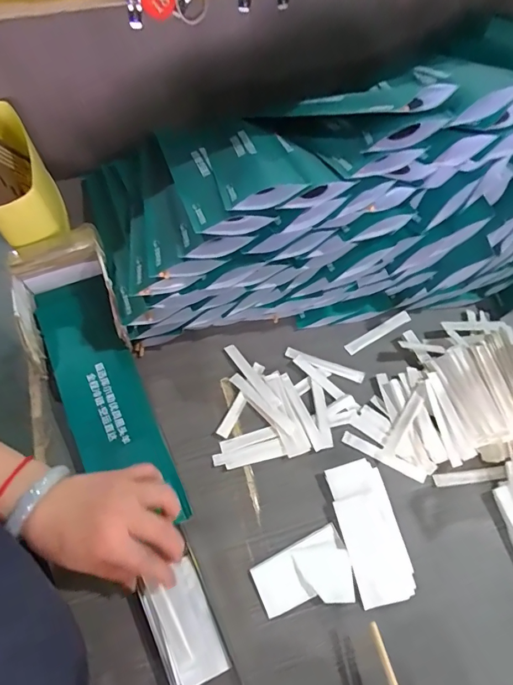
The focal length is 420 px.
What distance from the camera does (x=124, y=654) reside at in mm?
368

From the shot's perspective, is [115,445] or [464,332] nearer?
[115,445]

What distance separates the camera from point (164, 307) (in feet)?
1.404

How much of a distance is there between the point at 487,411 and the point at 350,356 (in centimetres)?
15.0

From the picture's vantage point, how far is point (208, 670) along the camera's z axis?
0.362 meters

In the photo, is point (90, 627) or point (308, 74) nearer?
point (90, 627)

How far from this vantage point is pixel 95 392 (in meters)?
0.447

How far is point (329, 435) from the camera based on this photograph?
0.444 metres

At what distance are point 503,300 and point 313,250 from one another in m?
0.270

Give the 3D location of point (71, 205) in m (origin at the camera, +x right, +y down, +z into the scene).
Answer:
(-0.268, -0.198, 0.608)

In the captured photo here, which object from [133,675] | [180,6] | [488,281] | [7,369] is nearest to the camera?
[133,675]

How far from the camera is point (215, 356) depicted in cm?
48.4

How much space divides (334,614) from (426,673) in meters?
0.089

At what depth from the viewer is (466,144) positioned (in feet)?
1.253

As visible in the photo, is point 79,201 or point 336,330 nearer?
point 336,330

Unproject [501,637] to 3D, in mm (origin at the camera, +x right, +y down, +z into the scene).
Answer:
(221, 265, 380)

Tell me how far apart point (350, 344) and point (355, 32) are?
14.68 inches

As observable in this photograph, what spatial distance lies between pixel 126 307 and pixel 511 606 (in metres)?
0.473

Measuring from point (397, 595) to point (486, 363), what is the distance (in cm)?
24.3

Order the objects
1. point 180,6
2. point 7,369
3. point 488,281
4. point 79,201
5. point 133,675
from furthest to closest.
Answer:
1. point 7,369
2. point 79,201
3. point 488,281
4. point 180,6
5. point 133,675

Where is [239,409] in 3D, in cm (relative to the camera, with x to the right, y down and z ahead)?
(-1.8, 7.1, 45.1)

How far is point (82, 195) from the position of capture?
595 millimetres

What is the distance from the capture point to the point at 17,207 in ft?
1.384
